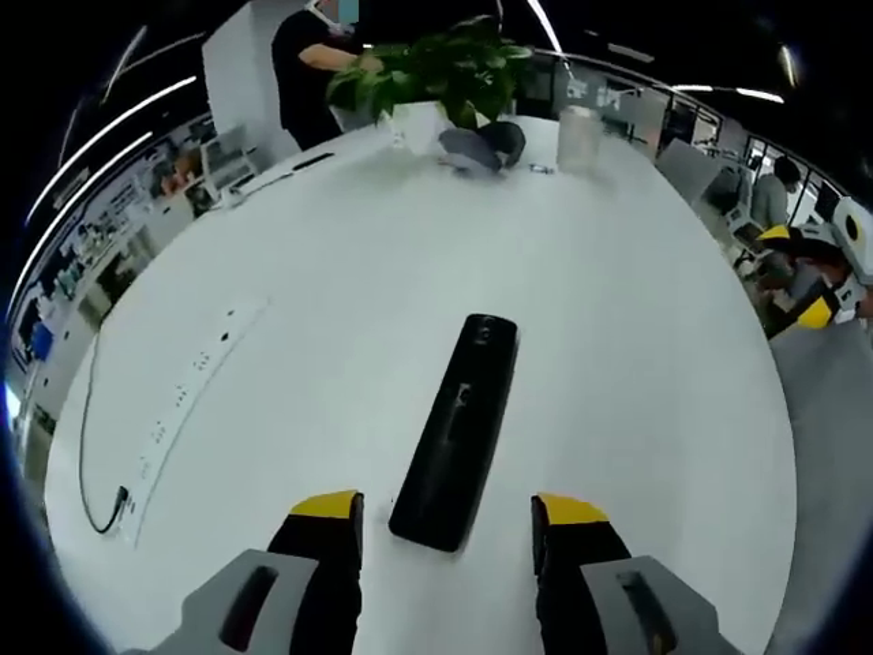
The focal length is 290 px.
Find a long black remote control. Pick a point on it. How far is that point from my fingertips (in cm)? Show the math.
Where the fingertips would meet: pixel (445, 461), depth ≈ 12.4 cm
Long black remote control: pixel (459, 429), depth ≈ 15.6 cm
Ahead = object depth - fingertip depth = 15.6 - 12.4 = 3.2 cm
Right of the fingertips ≈ 0.7 cm
Down from the fingertips ≈ -0.7 cm
Total distance = √(ahead² + right² + down²) = √(3.2² + 0.7² + (-0.7)²) = 3.3 cm
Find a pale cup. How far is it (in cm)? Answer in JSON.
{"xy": [581, 137], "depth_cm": 37.3}
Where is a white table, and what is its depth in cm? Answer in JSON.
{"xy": [300, 328], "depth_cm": 22.3}
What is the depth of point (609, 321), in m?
0.221
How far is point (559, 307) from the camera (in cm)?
23.0
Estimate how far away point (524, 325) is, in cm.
21.8
